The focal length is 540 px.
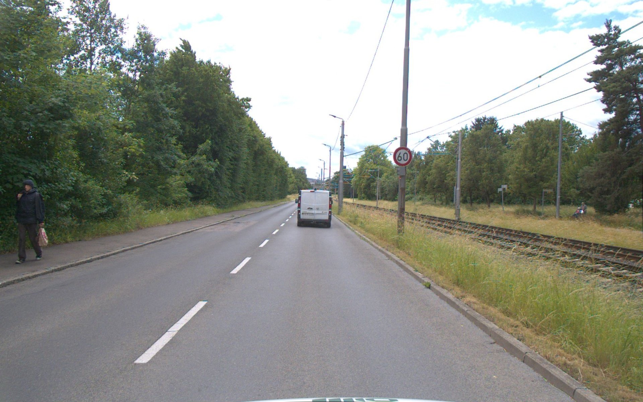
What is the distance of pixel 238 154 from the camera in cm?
5565

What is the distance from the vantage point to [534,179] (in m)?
54.6

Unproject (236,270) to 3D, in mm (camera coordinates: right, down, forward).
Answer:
(-1881, 1454, 11308)

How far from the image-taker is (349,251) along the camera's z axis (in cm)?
1610

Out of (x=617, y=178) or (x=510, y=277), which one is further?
(x=617, y=178)

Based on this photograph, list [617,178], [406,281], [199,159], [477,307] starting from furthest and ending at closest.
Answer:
[617,178], [199,159], [406,281], [477,307]

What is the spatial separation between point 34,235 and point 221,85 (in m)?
34.9

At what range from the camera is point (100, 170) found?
1905 cm

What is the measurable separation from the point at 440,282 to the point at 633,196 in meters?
41.3

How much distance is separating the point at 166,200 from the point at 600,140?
104ft

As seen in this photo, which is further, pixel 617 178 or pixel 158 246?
pixel 617 178

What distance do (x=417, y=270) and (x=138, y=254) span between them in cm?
785

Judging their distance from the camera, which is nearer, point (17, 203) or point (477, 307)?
point (477, 307)

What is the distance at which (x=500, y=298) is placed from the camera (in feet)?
26.1

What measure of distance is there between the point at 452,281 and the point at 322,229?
17.5 m

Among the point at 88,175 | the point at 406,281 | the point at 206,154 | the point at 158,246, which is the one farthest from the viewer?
the point at 206,154

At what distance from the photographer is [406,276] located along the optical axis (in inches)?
437

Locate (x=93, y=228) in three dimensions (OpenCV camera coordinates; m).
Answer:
(-7.68, 0.96, 17.86)

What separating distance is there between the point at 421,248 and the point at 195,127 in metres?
33.3

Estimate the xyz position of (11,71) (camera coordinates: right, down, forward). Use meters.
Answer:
(-7.91, -3.02, 13.55)

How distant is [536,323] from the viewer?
660 centimetres

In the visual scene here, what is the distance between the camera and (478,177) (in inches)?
2755

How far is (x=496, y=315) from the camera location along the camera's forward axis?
694 centimetres
